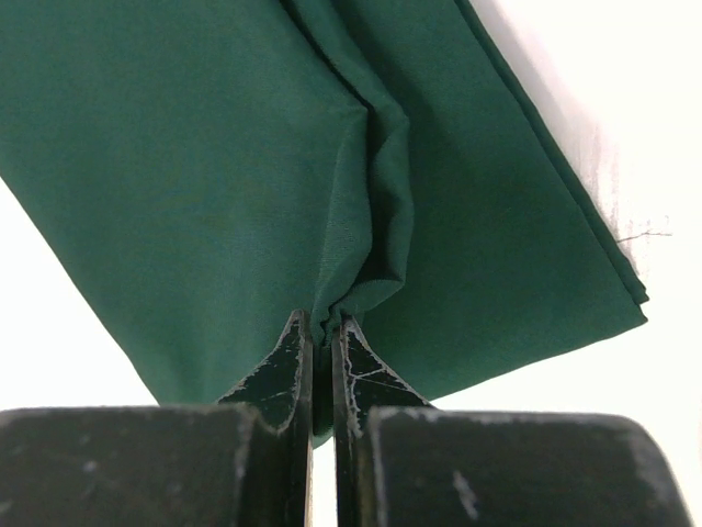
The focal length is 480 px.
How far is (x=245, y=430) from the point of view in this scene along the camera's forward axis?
0.112ft

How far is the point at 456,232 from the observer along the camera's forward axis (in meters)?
0.19

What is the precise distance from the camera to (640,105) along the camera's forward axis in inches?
6.28

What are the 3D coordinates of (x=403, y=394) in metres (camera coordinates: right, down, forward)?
(0.009, 0.023, 0.082)

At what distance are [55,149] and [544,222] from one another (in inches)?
9.70

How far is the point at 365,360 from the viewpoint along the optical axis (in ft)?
0.33

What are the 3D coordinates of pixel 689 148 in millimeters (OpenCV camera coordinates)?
(110, -37, 159)

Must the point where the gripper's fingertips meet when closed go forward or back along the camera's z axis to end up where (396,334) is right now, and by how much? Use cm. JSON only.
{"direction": "forward", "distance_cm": 5.5}

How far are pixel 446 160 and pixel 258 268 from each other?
9.8 cm

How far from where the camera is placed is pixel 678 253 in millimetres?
170

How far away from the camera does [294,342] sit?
111 mm

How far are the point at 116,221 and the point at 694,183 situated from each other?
10.08 inches

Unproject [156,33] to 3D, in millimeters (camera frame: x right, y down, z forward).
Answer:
(-86, -101, 205)

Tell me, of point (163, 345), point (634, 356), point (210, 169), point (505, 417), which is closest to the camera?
point (505, 417)

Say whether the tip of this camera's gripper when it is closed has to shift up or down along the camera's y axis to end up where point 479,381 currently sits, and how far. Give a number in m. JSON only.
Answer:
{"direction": "down", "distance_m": 0.034}

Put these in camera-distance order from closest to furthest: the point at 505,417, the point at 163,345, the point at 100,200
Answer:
the point at 505,417 → the point at 100,200 → the point at 163,345

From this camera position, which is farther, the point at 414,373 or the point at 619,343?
the point at 414,373

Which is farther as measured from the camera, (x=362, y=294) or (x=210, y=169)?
(x=210, y=169)

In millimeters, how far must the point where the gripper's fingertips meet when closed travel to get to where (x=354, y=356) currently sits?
49

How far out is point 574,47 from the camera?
161mm

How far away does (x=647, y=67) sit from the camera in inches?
6.13

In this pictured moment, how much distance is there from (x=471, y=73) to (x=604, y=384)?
133 mm

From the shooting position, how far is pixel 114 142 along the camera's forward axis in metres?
0.23

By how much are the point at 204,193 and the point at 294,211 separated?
0.166 ft

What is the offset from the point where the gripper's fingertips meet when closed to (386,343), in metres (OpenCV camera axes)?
(0.024, 0.017, 0.058)

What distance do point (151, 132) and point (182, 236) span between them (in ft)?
0.17

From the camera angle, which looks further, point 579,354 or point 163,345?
point 163,345
